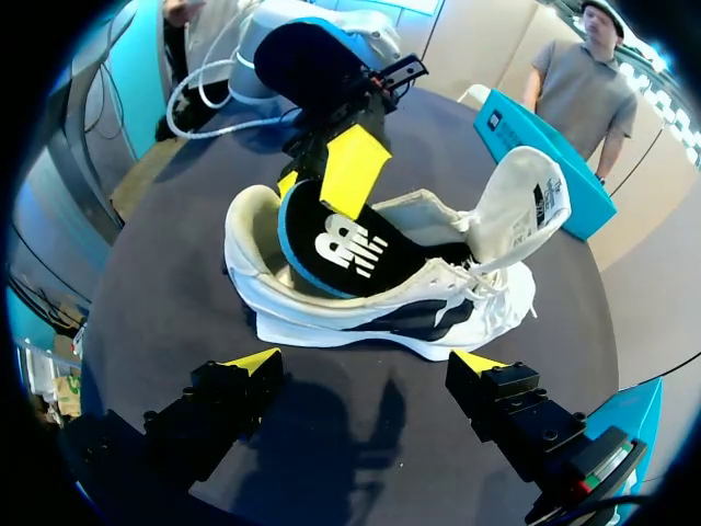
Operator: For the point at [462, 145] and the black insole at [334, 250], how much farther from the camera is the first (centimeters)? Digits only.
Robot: 31.0
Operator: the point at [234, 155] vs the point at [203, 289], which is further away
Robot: point at [234, 155]
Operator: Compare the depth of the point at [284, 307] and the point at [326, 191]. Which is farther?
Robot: point at [284, 307]
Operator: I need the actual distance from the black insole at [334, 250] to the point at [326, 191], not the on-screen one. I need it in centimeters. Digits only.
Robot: 3.2
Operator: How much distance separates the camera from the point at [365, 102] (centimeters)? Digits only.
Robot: 11.3
